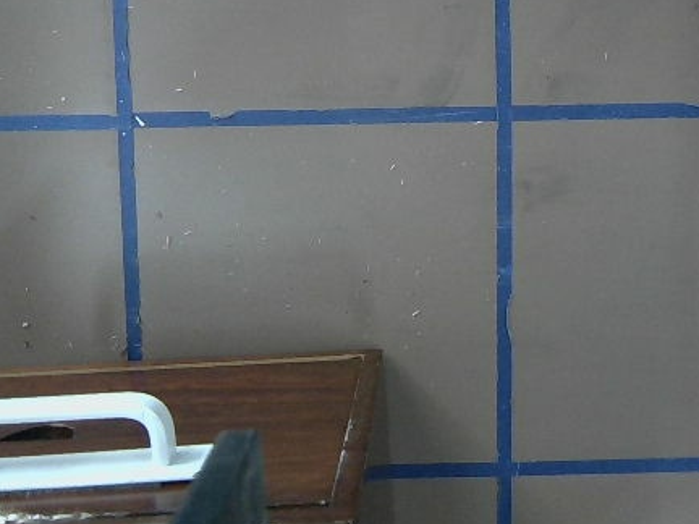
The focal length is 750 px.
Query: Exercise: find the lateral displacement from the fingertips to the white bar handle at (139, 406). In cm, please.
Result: 15.3 cm left
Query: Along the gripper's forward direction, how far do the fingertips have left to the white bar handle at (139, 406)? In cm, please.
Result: 19.2 cm
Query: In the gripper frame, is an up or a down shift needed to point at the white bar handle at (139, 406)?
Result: down
